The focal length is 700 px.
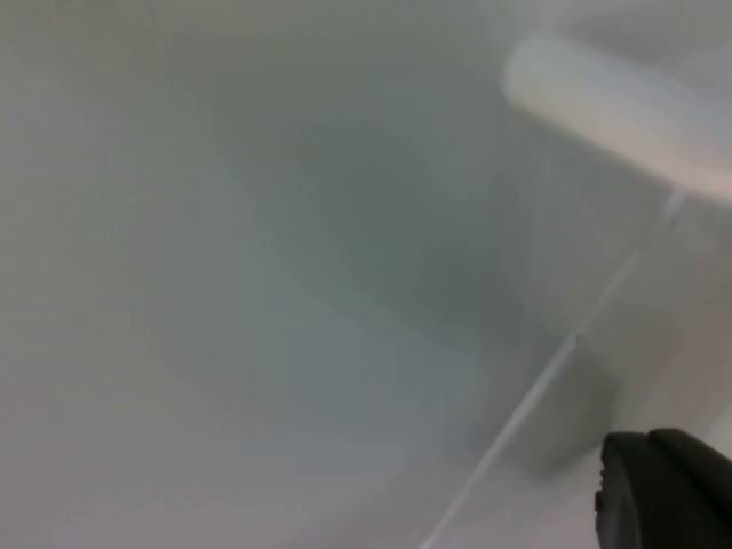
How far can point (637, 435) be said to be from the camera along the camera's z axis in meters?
0.12

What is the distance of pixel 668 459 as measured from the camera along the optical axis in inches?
4.10

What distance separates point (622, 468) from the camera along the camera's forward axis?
105 mm

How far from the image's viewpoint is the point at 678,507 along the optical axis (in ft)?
0.30
